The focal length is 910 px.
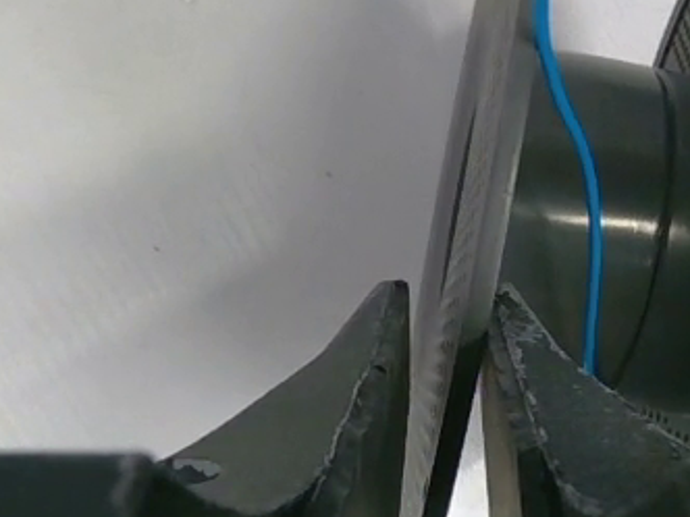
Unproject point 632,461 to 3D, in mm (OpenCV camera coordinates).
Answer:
(24, 17, 74)

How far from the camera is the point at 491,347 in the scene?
4.44 inches

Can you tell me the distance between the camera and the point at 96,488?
0.034m

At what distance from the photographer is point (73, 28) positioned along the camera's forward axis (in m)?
0.300

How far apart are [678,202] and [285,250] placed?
15.5 cm

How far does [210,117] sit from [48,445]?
115 millimetres

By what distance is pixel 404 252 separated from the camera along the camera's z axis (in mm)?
313

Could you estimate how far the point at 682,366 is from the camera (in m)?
0.188

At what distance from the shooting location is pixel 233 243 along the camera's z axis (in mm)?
306

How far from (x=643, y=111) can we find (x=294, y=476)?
0.461 ft

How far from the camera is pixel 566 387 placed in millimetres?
96

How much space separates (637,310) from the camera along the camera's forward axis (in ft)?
0.615

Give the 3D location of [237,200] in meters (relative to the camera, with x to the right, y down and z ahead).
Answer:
(-0.034, -0.020, 0.306)

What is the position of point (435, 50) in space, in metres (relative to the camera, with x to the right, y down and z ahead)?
(0.032, -0.074, 0.315)

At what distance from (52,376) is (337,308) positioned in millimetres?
92

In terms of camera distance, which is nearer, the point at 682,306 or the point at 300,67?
the point at 682,306

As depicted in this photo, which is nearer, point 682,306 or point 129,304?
point 682,306

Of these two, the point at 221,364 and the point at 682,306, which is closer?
the point at 682,306

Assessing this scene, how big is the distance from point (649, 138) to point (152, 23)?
0.596 feet

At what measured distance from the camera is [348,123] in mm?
311
